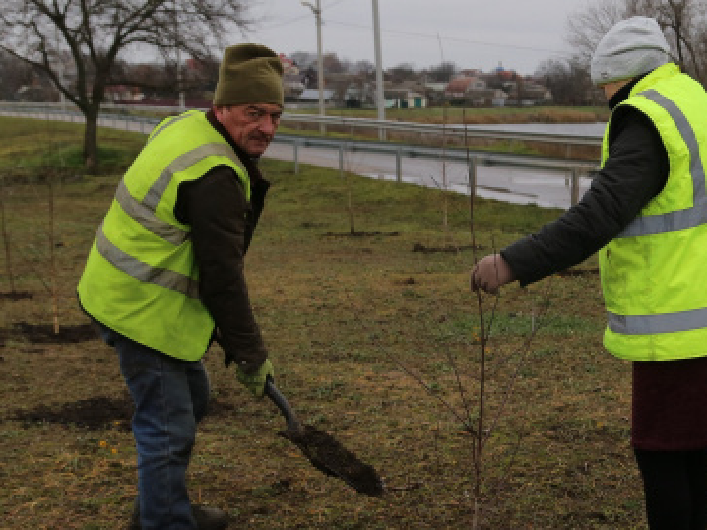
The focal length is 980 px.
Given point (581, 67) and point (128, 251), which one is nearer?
point (128, 251)

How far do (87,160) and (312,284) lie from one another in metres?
19.3

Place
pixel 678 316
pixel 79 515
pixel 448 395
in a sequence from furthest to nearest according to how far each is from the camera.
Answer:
1. pixel 448 395
2. pixel 79 515
3. pixel 678 316

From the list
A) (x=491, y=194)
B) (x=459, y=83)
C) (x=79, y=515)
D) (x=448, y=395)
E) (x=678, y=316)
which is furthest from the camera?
(x=459, y=83)

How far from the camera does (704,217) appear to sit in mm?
2661

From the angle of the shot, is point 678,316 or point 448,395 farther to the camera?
point 448,395

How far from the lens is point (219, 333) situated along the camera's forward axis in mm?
3404

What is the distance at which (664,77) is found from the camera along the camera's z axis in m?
2.82

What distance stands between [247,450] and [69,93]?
24.0m

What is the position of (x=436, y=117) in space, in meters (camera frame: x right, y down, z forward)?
(3.19, -5.61, 37.64)

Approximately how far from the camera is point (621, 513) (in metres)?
3.81

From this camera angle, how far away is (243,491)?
14.2ft

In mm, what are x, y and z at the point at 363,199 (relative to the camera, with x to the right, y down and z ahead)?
(206, -1213, 18643)

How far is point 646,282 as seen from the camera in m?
2.70

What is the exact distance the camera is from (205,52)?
2679 cm

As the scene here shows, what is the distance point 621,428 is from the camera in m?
4.87

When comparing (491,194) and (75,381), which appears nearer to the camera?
(75,381)

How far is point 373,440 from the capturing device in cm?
490

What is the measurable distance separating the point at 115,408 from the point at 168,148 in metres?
2.71

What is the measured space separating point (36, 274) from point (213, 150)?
825 cm

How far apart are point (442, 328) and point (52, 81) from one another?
2258cm

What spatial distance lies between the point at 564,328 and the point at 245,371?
177 inches

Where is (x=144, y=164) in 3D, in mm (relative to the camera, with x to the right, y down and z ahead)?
(-660, -318, 3245)
